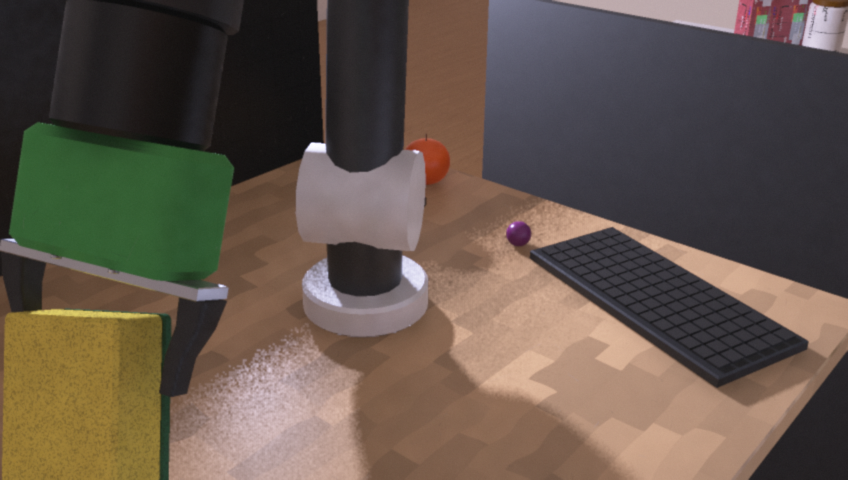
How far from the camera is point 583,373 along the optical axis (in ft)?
2.96

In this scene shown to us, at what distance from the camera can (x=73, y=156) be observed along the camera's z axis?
40.6 centimetres

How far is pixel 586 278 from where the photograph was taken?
3.398 ft

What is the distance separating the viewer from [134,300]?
101.9cm

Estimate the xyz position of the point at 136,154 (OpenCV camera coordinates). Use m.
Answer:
(-0.123, -0.037, 0.392)

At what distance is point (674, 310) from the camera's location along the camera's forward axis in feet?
3.20

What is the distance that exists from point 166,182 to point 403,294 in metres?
0.59

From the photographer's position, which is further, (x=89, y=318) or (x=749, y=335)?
(x=749, y=335)

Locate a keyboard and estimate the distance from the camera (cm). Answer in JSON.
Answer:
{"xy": [670, 306], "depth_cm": 98.3}

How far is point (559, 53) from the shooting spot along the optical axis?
159.3 centimetres

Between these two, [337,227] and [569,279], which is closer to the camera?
[337,227]

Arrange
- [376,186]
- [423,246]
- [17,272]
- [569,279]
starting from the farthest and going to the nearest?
1. [423,246]
2. [569,279]
3. [376,186]
4. [17,272]

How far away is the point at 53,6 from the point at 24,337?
2.652 ft

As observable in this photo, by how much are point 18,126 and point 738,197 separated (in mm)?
1064

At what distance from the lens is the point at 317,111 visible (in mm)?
1513

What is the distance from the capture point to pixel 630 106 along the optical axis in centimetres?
153.8

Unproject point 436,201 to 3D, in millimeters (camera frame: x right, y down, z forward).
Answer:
(17, -53, 1256)

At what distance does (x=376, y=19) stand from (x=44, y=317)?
526mm
